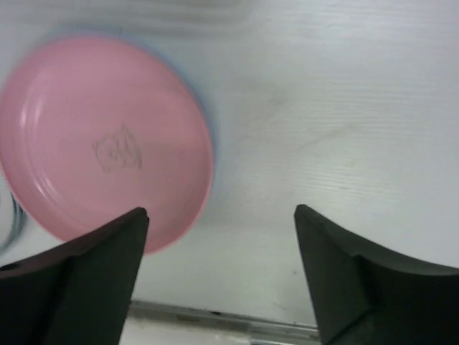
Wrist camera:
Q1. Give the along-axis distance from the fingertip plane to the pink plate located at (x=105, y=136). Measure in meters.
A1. 0.129

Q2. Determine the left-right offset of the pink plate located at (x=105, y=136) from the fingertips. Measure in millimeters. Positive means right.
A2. -119

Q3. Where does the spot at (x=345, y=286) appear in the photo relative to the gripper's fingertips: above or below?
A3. below

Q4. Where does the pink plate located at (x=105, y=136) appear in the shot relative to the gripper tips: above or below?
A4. above

